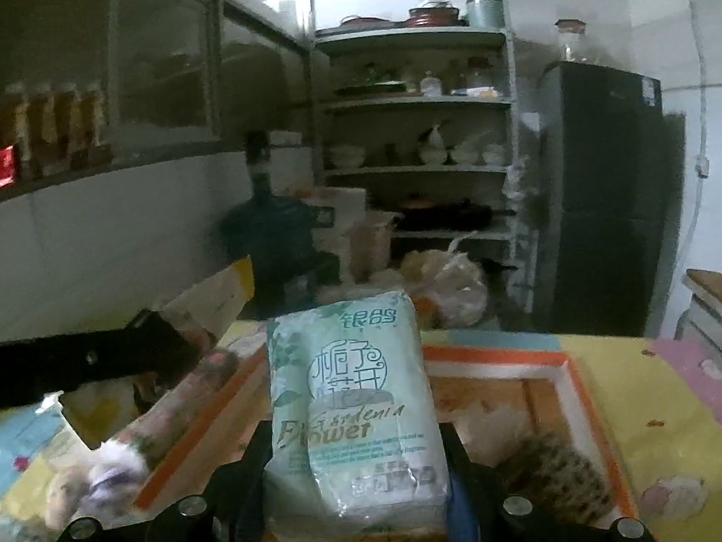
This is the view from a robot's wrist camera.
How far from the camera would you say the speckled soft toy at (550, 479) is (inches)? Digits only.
7.7
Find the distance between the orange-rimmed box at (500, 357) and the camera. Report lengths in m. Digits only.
0.334
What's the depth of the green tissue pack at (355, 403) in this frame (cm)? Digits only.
10.4
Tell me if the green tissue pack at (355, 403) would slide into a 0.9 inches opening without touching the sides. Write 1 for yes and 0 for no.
0
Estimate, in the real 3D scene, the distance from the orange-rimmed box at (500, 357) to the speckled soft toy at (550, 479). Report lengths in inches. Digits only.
6.0
